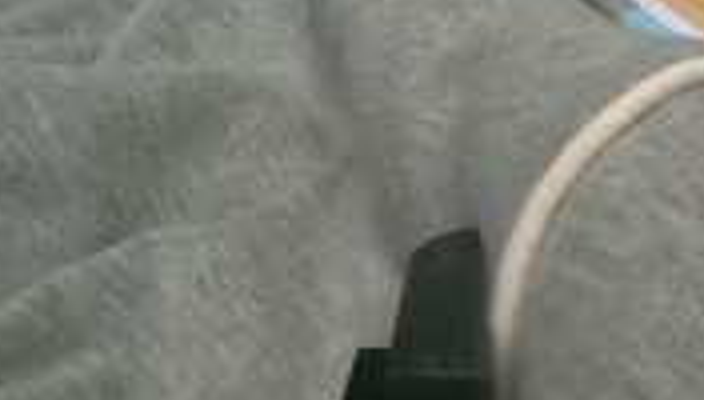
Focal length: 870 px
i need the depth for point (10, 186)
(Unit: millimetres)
188 mm.

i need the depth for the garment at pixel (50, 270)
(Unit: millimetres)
181 mm.

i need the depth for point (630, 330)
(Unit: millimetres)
78 mm.

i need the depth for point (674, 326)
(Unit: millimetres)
77 mm.

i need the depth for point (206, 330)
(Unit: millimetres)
167 mm.

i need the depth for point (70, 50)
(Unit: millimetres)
210 mm.

